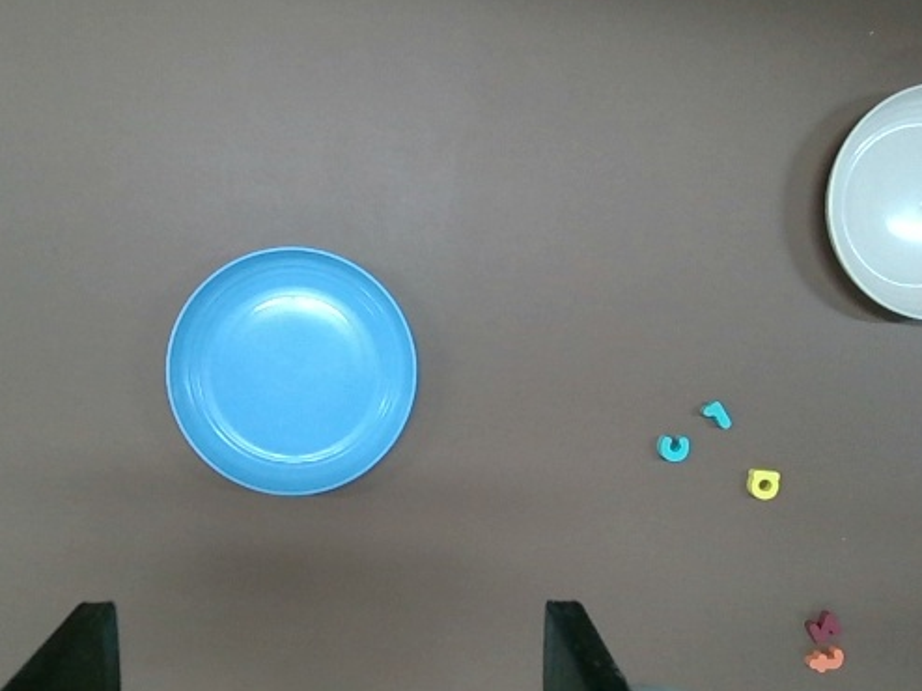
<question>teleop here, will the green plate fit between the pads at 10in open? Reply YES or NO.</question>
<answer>I can't answer that: there isn't a green plate in the photo.</answer>
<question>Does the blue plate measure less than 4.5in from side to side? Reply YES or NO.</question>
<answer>NO</answer>
